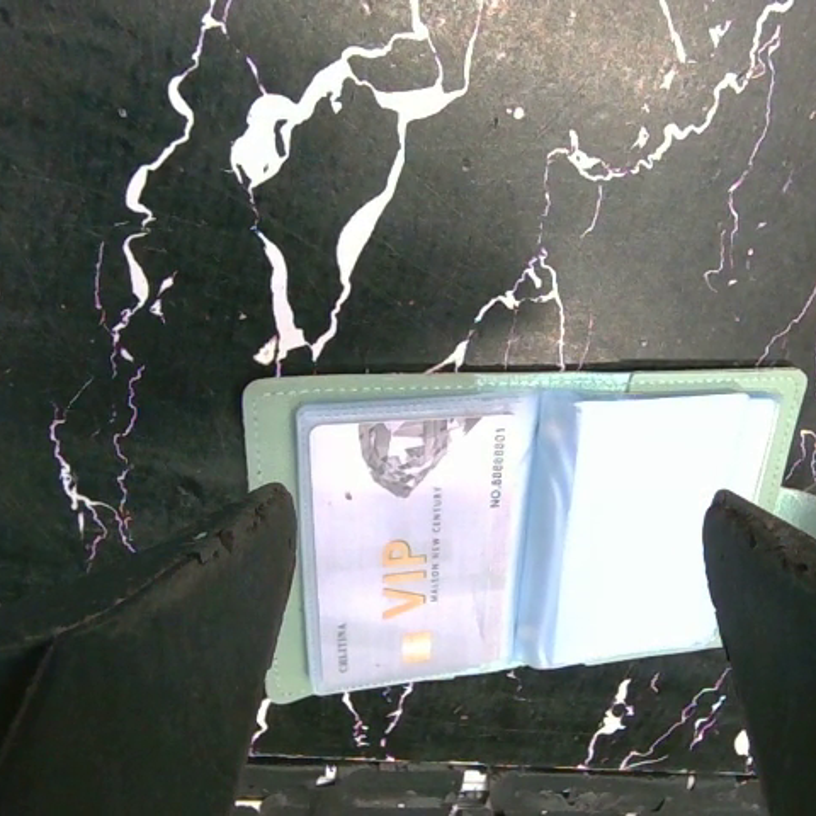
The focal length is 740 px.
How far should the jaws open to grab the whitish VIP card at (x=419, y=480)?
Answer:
5.7 cm
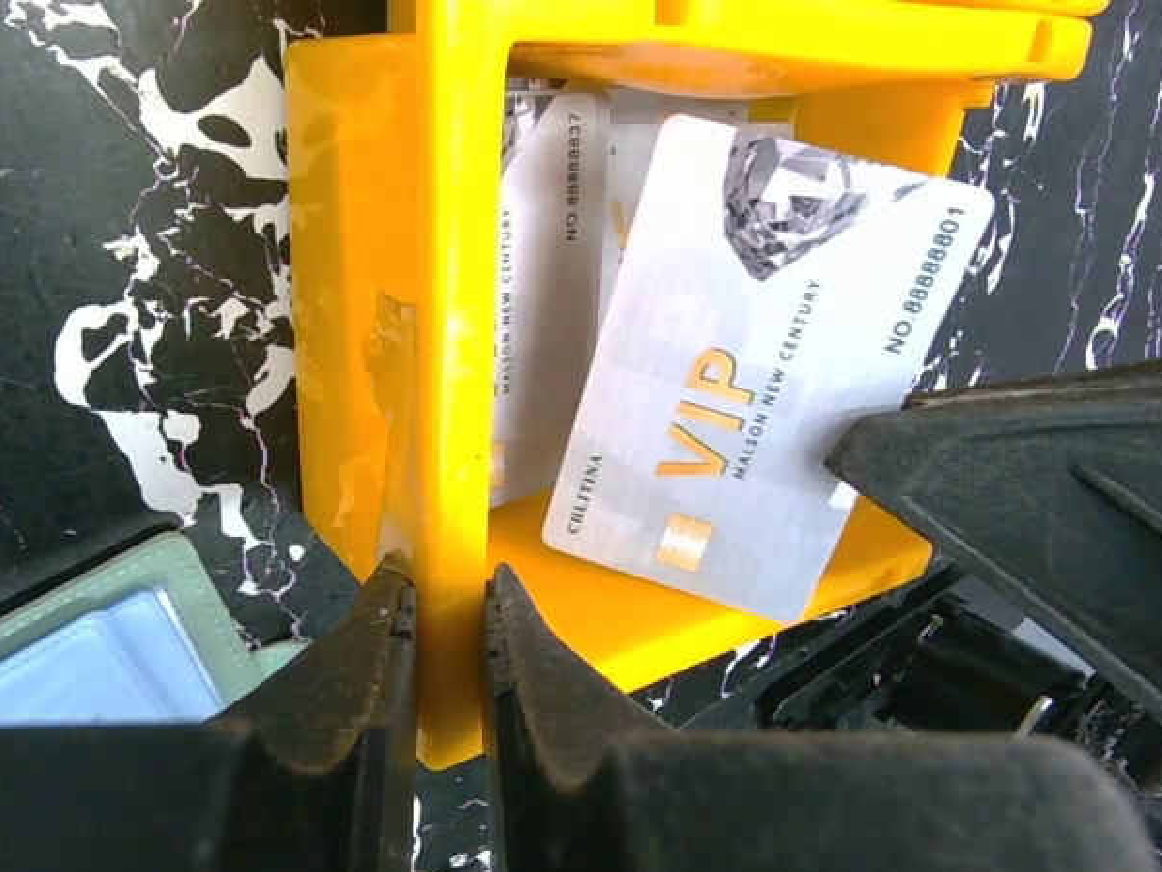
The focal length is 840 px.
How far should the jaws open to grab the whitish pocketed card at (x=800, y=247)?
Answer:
5.2 cm
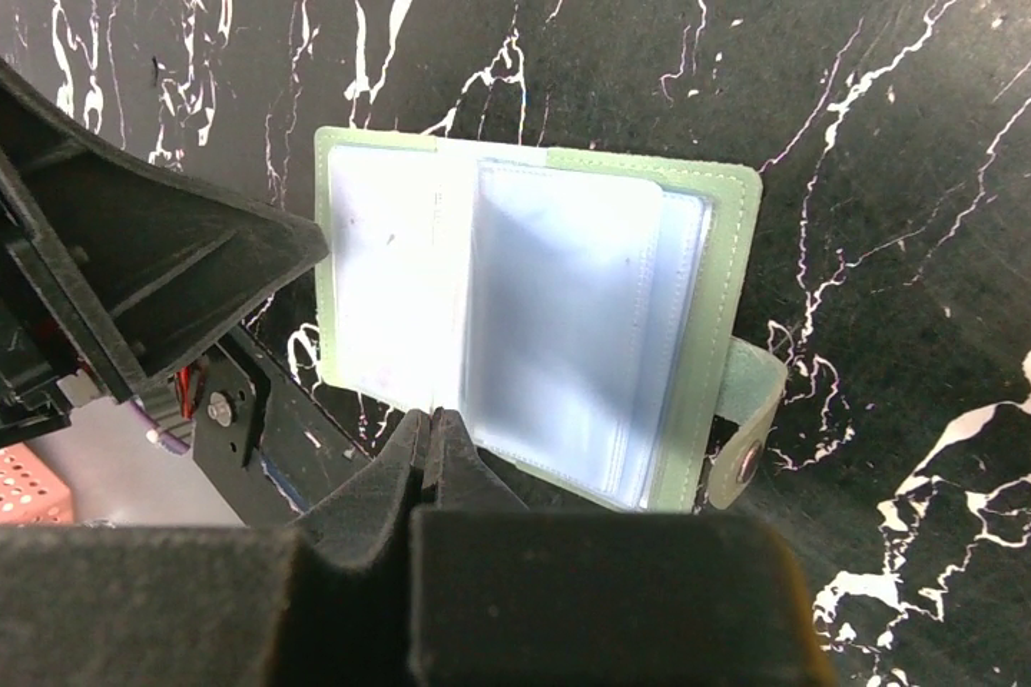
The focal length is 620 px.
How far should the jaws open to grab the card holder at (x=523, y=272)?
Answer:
9.9 cm
